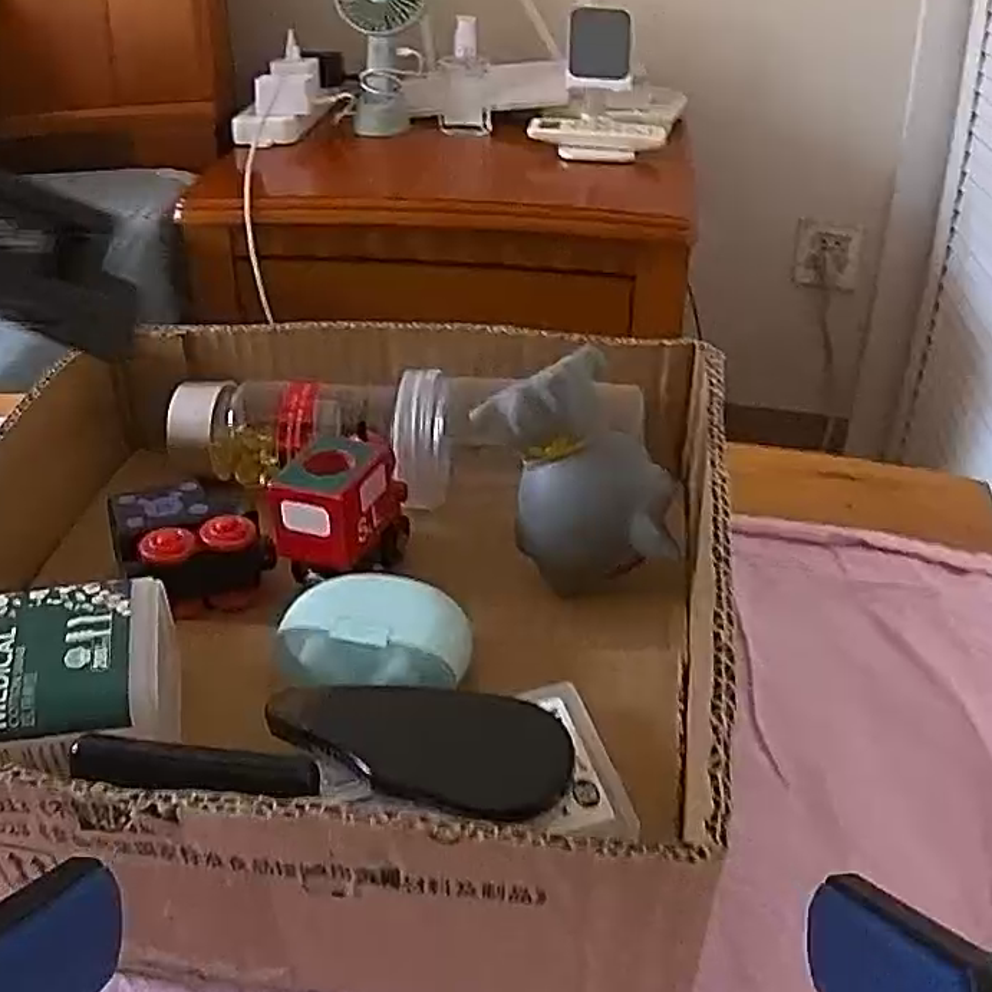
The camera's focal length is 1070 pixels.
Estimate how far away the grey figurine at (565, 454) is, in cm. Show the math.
True size ≈ 6.8 cm
Opposite edges: (526, 378), (624, 570)
Size in the image = √((624 - 526)² + (570 - 378)²) = 216 px
Distance = focal length · true size / size in the image = 1070 · 6.8 / 216 = 33.7 cm
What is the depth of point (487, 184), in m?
0.91
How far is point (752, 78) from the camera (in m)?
1.10
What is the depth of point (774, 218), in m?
1.21
